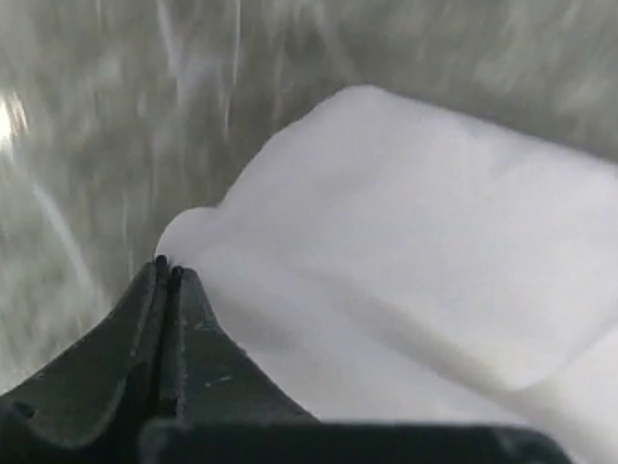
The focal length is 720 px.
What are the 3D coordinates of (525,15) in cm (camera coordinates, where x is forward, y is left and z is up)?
(25.8, -7.4, 7.5)

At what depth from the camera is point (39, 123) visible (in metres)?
0.214

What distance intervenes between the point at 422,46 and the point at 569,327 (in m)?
0.104

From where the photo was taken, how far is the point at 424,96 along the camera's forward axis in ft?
0.827

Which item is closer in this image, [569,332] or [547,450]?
[547,450]

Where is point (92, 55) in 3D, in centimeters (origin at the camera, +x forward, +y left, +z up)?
(21.5, 6.7, 5.5)

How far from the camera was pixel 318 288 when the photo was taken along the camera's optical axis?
227mm

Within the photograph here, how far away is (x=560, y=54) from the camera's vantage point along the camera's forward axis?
0.265m

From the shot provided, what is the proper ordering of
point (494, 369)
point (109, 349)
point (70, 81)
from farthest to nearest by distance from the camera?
1. point (494, 369)
2. point (70, 81)
3. point (109, 349)

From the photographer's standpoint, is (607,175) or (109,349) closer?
(109,349)

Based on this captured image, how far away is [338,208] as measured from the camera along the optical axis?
0.230 meters

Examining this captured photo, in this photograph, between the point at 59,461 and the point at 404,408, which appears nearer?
the point at 59,461

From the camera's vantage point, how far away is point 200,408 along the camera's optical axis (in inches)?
3.02

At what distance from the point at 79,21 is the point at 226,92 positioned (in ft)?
0.169

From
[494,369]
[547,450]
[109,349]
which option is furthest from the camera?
[494,369]

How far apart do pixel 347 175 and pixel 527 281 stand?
0.213 ft

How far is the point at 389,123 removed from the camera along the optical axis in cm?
23.2

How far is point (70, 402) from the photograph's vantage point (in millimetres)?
77

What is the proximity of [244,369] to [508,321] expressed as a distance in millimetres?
161

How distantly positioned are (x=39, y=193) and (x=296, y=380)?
100 mm

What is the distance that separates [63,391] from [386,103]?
0.172m

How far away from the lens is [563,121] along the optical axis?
27.1cm

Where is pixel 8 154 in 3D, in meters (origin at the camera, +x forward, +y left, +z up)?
(0.212, 0.094, 0.024)
